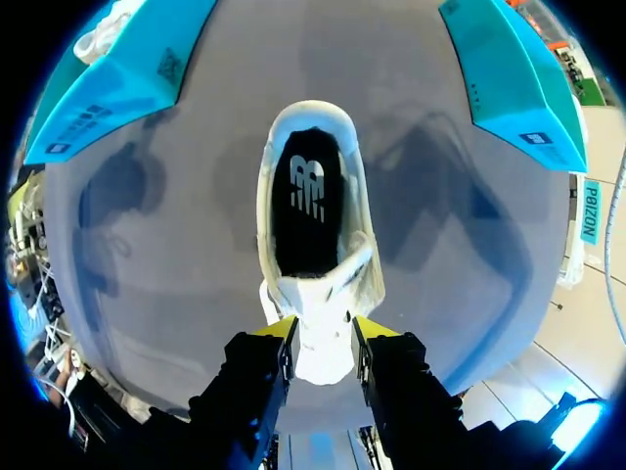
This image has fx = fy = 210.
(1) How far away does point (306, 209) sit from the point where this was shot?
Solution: 6.9 in
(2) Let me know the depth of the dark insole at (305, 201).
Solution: 6.9 in
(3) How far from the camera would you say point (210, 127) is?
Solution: 7.0 in
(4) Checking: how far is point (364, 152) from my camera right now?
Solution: 8.2 in
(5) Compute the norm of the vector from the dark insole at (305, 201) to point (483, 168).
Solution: 10.9 in
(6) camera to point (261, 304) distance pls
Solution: 9.2 in
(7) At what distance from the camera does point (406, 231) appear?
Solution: 9.3 in
